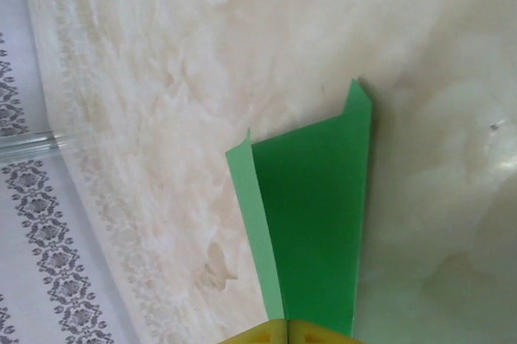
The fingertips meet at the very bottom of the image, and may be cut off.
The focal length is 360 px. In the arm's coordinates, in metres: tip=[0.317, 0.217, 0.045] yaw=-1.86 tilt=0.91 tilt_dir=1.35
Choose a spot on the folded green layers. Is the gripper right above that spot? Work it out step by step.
Folded green layers: pixel (315, 227)
Going straight down, the gripper lands at: (376, 281)
Gap right in the image: about -0.022 m
Gap up in the image: about 0.011 m
Image right, in the arm's axes = (cos(yaw), sin(yaw)) = (cos(-1.86), sin(-1.86)) = (-0.285, -0.958)
Image up, in the arm's axes = (-sin(yaw), cos(yaw)) = (0.958, -0.285)
Move = gap right * image right + gap up * image up = -0.022 * (-0.285, -0.958) + 0.011 * (0.958, -0.285) = (0.017, 0.018) m
New position = tip + move = (0.317, 0.217) + (0.017, 0.018) = (0.334, 0.235) m
Distance to move = sqrt(0.017^2 + 0.018^2) = 0.025 m
Lined up (within 0.02 m)? 0.025 >= 0.02, so no
